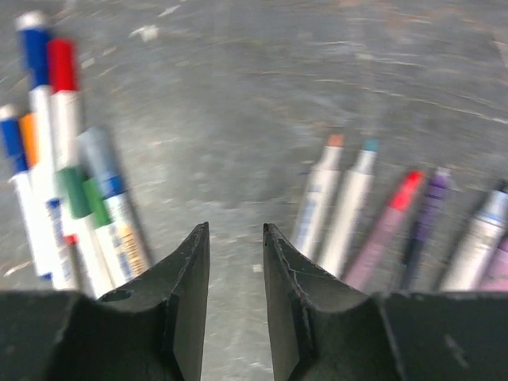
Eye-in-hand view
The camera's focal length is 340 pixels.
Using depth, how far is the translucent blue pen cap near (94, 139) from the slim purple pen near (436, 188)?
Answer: Approx. 207 mm.
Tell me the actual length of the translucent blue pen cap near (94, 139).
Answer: Approx. 43 mm.
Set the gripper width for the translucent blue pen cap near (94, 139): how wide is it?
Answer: Approx. 17 mm.
